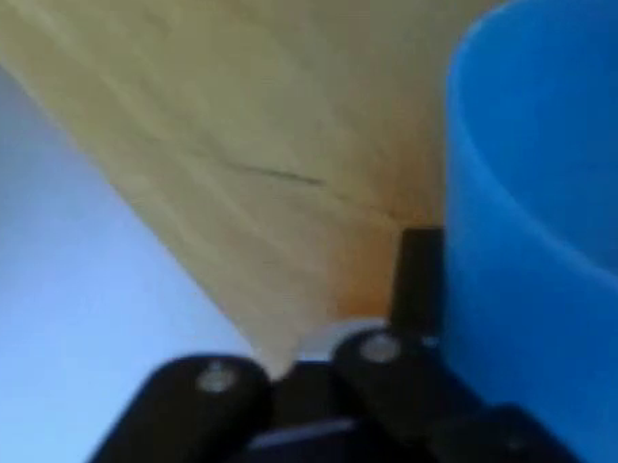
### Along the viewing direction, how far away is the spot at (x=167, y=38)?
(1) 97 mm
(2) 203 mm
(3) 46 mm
(2) 203 mm

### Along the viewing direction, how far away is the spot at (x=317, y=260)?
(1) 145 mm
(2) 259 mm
(2) 259 mm

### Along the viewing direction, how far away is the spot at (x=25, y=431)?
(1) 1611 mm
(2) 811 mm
(2) 811 mm

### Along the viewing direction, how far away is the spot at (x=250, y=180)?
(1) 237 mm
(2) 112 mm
(1) 237 mm

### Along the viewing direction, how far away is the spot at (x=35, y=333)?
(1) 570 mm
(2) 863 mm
(2) 863 mm

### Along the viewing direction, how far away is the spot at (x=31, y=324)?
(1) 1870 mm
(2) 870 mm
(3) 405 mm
(2) 870 mm

